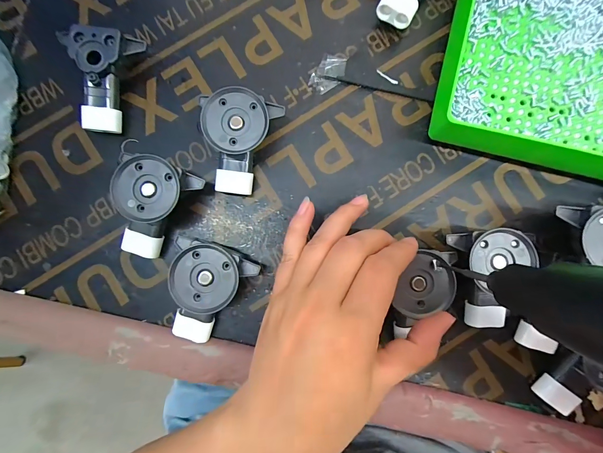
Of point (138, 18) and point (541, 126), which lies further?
point (138, 18)

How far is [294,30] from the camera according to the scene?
21.7cm

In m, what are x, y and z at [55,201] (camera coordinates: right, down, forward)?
(-0.178, -0.018, 0.207)

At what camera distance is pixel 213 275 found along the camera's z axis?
7.10 inches

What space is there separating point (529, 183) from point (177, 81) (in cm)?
27.4

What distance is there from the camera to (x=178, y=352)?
7.72 inches

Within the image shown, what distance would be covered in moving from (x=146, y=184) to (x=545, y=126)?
0.894ft

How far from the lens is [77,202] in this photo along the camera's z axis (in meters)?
0.206

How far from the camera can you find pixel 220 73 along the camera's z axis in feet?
0.706

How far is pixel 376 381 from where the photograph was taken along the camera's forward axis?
151 millimetres

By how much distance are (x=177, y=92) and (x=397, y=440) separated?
324 millimetres

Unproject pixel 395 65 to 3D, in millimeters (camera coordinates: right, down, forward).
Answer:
(72, -122, 216)

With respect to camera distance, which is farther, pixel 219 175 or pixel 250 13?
pixel 250 13

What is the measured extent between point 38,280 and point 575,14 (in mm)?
423

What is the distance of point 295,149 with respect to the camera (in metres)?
0.213

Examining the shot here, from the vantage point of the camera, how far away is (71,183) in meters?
0.209

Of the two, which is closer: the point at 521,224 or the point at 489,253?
the point at 489,253

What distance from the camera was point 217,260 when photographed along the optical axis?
0.179 m

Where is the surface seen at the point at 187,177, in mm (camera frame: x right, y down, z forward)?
(-76, -32, 190)

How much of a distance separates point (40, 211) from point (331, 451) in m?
0.249

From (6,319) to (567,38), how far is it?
1206mm
